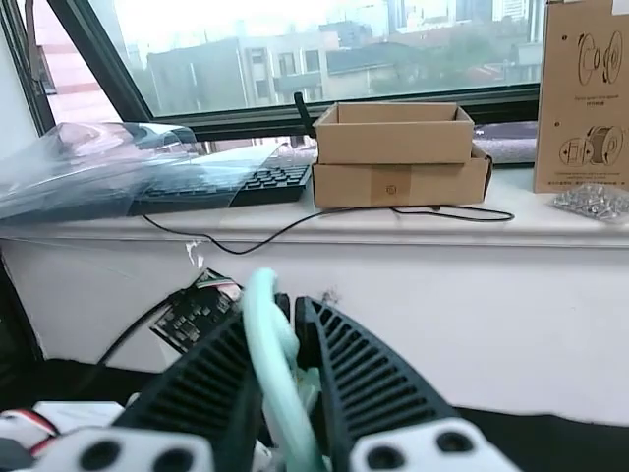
Looking through the camera, the surface at 510,306 is about 47.8 centimetres away.
The z-distance from the camera to the keyboard @ 237,188 is 54.0 centimetres.
The distance between the lens and the surface at 402,251 is 49.0 centimetres.
Relative to the camera, the surface at 428,399 sits at a depth of 8.8 centimetres.
In camera coordinates, the surface at 122,337 has a depth of 70.0 centimetres.
From the lens, the surface at 202,389 is about 9.2 centimetres away.
The distance between the lens and the surface at 380,81 is 76.4 centimetres.
The surface at 346,176 appears at a camera distance of 45.3 centimetres.
